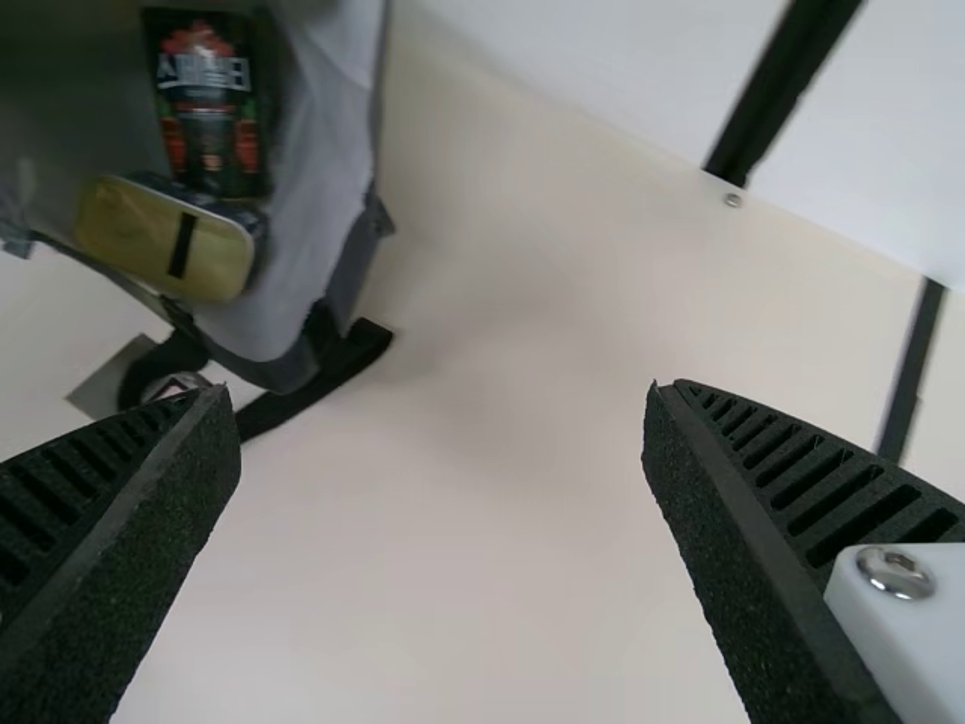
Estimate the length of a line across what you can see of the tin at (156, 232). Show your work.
True size ≈ 10.7 cm
Endpoints: (79, 208), (256, 264)
Apparent size = √((256 − 79)² + (264 − 208)²) = 186 px
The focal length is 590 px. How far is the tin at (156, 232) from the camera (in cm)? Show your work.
Depth = focal length × true size ÷ apparent size = 590 × 10.7 ÷ 186 = 33.9 cm
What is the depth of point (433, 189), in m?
0.47
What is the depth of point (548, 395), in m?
0.39
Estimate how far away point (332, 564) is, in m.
0.33
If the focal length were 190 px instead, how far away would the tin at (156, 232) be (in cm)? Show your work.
Depth = focal length × true size ÷ apparent size = 190 × 10.7 ÷ 186 = 10.9 cm
